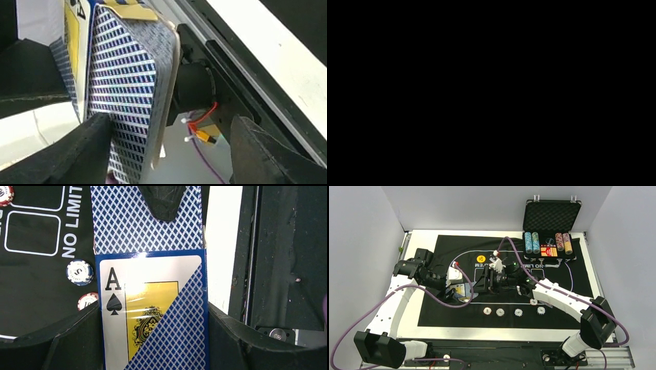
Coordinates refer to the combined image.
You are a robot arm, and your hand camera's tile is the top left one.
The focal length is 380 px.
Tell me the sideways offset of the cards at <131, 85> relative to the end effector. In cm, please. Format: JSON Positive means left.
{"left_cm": 1.3}

